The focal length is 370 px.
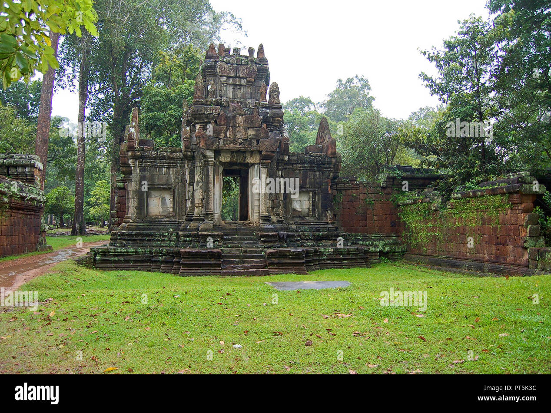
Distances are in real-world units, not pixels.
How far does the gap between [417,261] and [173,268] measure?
8.97m

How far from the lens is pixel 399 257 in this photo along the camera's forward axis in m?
14.6

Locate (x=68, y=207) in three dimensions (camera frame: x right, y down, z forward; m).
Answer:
(-16.64, 0.07, 29.36)

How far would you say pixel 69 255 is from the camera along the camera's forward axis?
44.2 feet

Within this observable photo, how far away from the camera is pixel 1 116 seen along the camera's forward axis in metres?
23.3

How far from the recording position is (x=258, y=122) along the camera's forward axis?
43.9 feet

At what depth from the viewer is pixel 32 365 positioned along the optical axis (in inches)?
151

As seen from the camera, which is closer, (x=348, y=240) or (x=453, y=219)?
(x=453, y=219)

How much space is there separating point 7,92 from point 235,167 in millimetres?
27849

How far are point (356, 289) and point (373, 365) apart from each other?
3538 mm

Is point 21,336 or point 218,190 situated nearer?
point 21,336

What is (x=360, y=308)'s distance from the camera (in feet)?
19.2

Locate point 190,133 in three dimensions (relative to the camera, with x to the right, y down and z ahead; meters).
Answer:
(-3.27, -2.79, 14.08)

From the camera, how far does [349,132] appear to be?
89.1 ft

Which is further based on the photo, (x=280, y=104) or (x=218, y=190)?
(x=280, y=104)

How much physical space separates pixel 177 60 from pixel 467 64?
70.4ft

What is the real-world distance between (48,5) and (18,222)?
12.4 metres

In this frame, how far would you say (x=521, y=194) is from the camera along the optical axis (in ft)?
31.1

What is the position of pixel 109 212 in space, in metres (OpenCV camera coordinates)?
(-14.87, 0.50, 32.75)

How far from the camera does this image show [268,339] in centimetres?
465

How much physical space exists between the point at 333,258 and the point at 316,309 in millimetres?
6799
